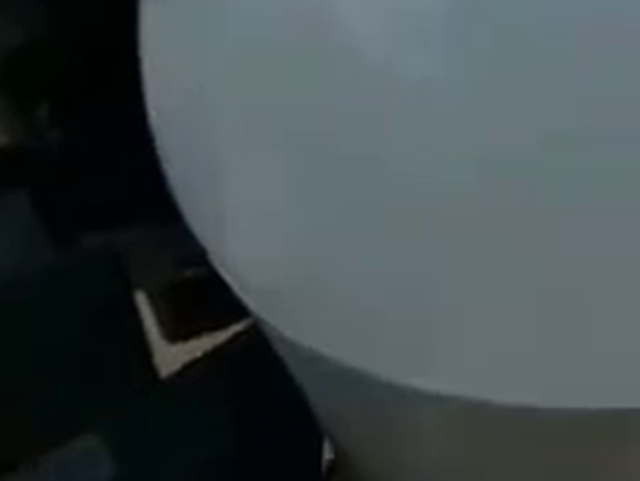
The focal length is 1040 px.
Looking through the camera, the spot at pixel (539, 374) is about 64 millimetres away.
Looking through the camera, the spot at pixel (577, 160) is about 60 millimetres away.
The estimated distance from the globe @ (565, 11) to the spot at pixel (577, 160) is 9 millimetres.
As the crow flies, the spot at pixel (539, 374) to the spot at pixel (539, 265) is 7 millimetres.
